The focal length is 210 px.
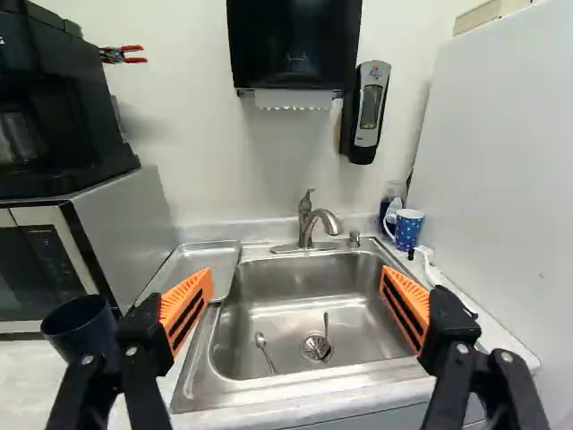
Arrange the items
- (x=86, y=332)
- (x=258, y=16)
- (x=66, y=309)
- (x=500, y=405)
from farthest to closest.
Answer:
1. (x=258, y=16)
2. (x=66, y=309)
3. (x=86, y=332)
4. (x=500, y=405)

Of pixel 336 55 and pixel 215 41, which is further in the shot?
pixel 215 41

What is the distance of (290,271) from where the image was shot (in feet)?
2.63

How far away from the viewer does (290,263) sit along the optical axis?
79.3 centimetres

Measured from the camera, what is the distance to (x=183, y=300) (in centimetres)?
13.7

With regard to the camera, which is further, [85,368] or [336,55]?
[336,55]

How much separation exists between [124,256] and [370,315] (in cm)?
78.5

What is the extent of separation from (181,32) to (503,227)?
0.98m

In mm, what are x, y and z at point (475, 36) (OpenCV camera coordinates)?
(456, -474, 514)

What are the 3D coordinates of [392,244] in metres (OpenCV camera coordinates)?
(0.390, 0.078, 0.853)

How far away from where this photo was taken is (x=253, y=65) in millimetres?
479

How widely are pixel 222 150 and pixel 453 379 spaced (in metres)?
0.80

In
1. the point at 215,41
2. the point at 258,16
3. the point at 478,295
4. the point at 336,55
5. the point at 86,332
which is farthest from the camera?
the point at 215,41

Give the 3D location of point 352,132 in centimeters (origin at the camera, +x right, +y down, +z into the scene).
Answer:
(18.8, -30.2, 69.8)

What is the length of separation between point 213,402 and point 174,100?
795mm

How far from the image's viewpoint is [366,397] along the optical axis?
378 mm

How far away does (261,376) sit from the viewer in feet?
2.00

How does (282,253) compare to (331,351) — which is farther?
(282,253)

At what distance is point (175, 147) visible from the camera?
0.72 metres

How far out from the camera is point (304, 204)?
75.1cm

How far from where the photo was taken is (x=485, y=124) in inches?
20.18

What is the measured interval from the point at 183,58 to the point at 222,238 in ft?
1.96

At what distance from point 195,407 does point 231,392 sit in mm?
61
